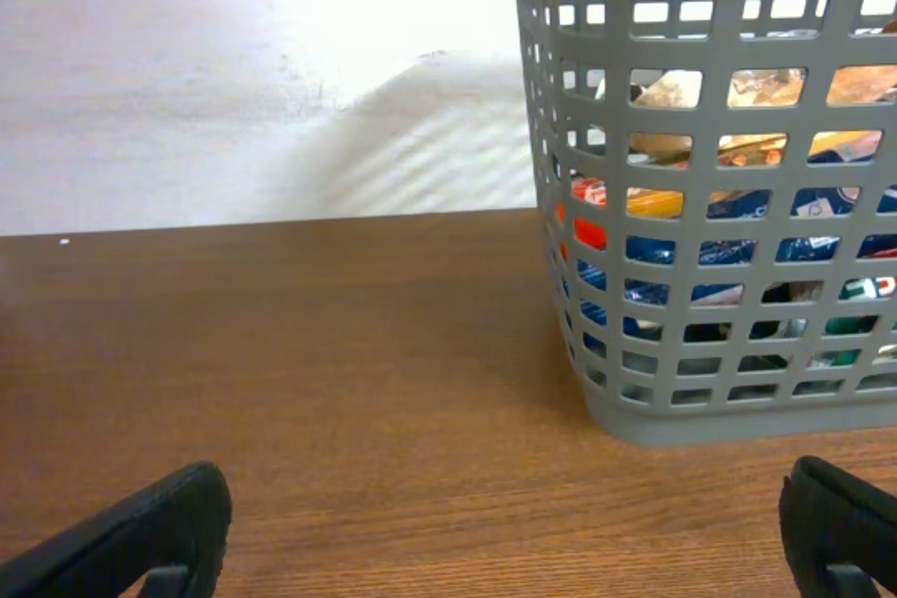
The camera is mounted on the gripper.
**Question:** In this picture, the basket at pixel x=803, y=256 is left of the gripper or right?
**Answer:** right

**Question:** find the forward offset of the basket at pixel x=803, y=256 from the fingertips along the approach axis
Roughly is fine. Write numbers in words.
**Answer:** fifteen centimetres

